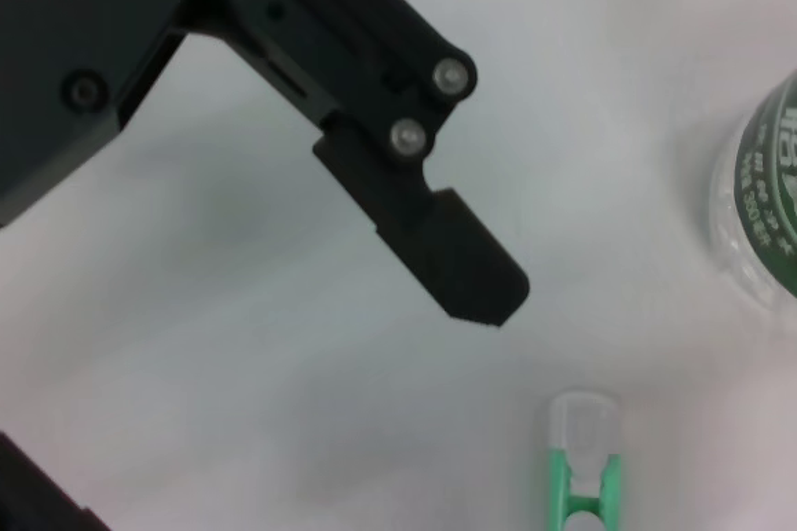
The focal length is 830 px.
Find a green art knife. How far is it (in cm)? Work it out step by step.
Location: (582, 476)
Edges: (549, 460), (621, 460)
Apparent span = 621 - 549 = 72 px
Physical span: about 1.5 cm
Distance from the camera = focal length * physical span / apparent span = 830 * 1.5 / 72 = 17.3 cm
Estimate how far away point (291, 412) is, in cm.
19.8
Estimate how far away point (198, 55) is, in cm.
22.2
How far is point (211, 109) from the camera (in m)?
0.218
